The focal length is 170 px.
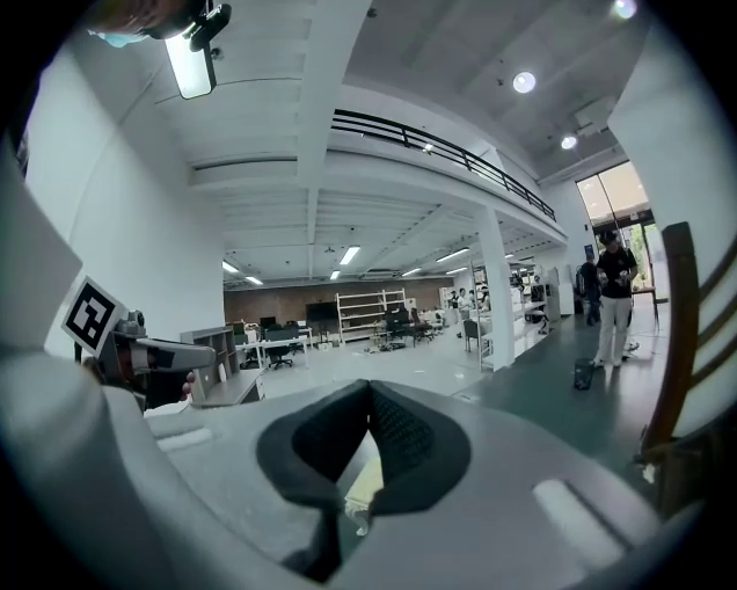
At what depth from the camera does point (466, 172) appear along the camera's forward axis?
1.998m

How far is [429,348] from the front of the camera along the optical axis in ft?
15.704

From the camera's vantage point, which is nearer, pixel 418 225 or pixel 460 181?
pixel 460 181

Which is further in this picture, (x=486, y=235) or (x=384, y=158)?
(x=486, y=235)

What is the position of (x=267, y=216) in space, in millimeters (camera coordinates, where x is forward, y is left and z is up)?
(2368, 1573, 1221)

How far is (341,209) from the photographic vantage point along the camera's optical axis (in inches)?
100.68

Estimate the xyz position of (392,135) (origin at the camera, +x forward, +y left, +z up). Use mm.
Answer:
(2074, -353, 2400)

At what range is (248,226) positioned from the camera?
252.2cm

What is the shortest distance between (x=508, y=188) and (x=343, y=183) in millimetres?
3911

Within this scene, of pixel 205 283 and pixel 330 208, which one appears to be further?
pixel 330 208

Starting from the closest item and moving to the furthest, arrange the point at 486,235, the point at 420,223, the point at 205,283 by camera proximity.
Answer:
1. the point at 205,283
2. the point at 486,235
3. the point at 420,223

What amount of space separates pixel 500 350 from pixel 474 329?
4.728 feet

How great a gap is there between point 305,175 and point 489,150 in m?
5.384

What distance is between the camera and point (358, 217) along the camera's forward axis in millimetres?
2868

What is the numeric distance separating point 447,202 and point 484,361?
9.096 ft

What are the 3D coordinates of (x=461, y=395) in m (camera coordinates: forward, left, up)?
(1.640, -1.023, -1.111)

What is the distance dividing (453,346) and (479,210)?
11.974 feet

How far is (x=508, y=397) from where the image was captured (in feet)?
4.535

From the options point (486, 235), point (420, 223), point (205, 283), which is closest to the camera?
point (205, 283)

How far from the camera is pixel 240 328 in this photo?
364.7 cm

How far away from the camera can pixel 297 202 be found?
7.202 feet

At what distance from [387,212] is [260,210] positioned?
2.024m

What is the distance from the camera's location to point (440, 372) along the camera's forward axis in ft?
10.066
